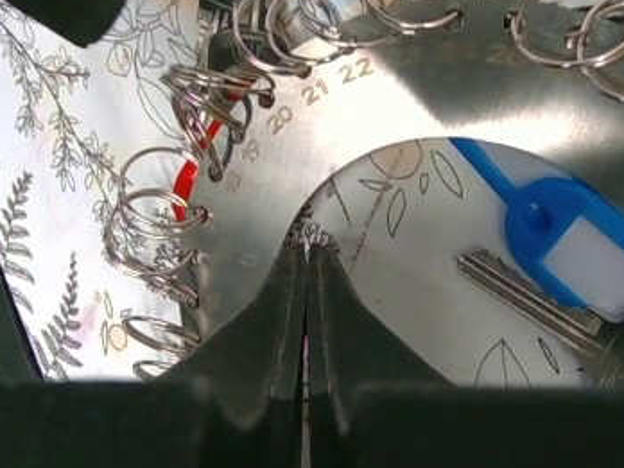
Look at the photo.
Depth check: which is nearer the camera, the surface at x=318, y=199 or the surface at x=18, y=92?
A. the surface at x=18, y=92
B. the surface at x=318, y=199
B.
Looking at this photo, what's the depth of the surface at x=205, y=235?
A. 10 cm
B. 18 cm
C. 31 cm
B.
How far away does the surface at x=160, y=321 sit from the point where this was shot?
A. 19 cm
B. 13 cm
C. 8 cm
A.
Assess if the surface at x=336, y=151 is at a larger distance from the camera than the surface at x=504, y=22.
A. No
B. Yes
B.
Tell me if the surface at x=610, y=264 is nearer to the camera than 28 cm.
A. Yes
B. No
A.
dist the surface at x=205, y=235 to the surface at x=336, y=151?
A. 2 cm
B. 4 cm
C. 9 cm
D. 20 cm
B.
